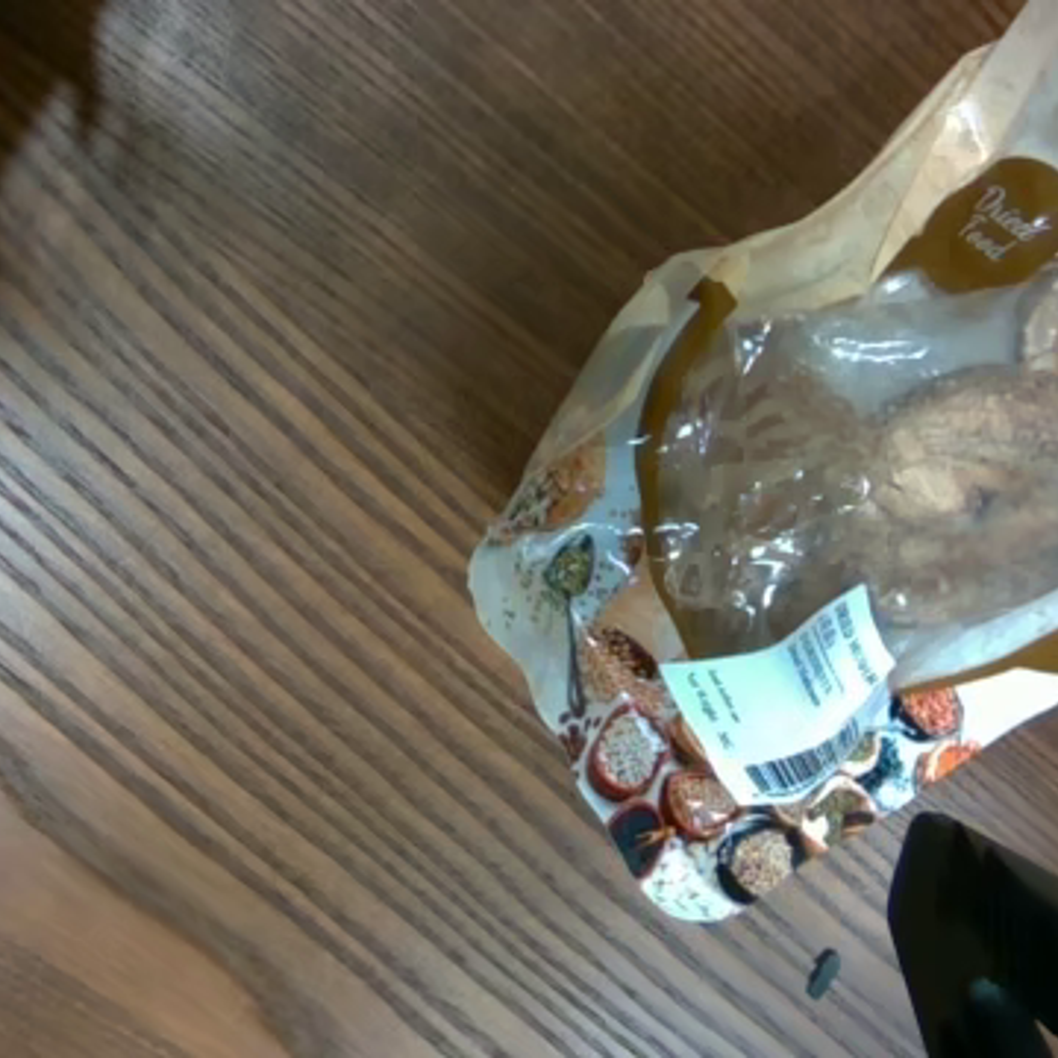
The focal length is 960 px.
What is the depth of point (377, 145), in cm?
17.2
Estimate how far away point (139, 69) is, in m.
0.169
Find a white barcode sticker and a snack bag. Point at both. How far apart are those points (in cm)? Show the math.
White barcode sticker: at (780, 703), depth ≈ 17.4 cm
Snack bag: at (956, 421), depth ≈ 15.4 cm
Difference in the image plane ≈ 5.4 cm
Depth difference = 17.4 − 15.4 = 2.0 cm
Distance = √(difference in the image plane² + depth difference²) = √(5.4² + 2.0²) = 5.8 cm
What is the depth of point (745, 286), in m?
0.152
